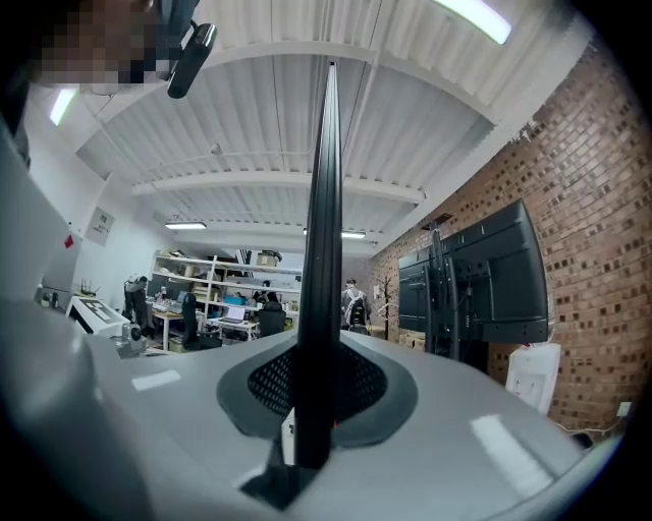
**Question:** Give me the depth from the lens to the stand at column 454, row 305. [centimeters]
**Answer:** 62.0cm

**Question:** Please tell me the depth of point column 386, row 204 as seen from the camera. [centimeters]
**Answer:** 220.2cm

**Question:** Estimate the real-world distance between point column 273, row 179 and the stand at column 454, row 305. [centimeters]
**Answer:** 197.9cm

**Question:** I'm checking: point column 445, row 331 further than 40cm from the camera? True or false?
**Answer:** True

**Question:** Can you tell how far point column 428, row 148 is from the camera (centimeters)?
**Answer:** 122.9cm

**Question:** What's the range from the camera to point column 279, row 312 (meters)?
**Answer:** 2.203m

